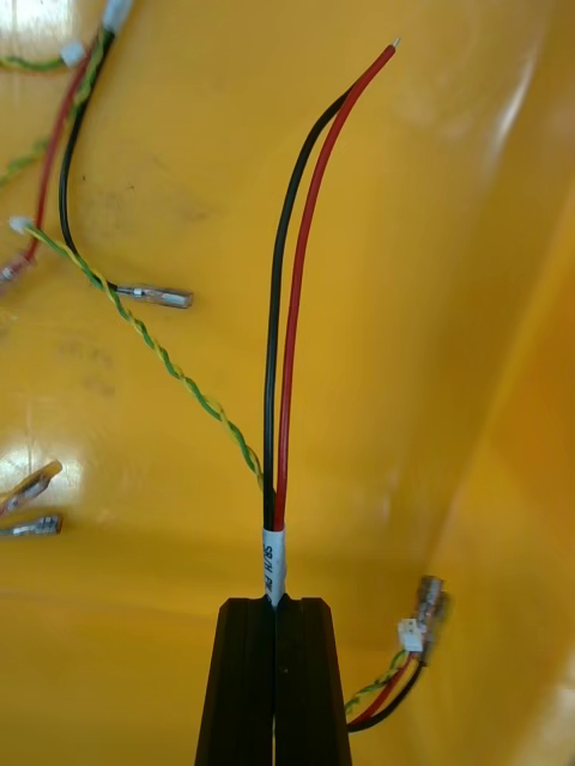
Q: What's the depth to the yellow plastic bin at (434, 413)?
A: 157 millimetres.
